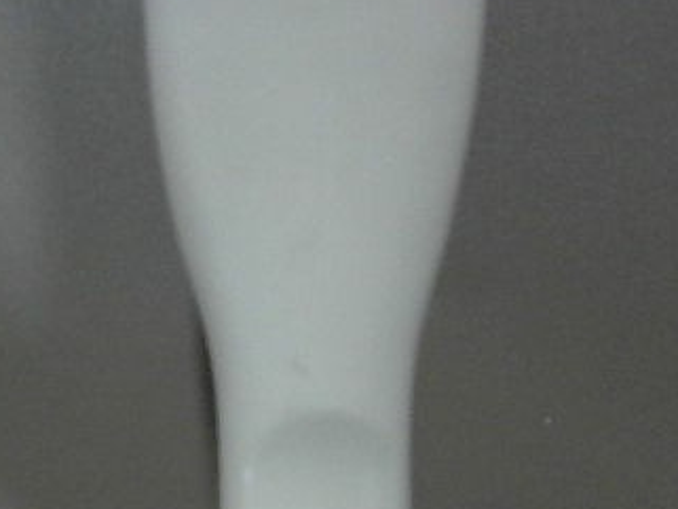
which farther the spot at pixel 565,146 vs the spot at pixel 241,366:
The spot at pixel 565,146
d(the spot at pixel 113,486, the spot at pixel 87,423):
14 mm
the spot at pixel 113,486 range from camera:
194 mm
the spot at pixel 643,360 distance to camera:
198 mm
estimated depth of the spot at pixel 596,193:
195 mm
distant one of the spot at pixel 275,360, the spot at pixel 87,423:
The spot at pixel 87,423
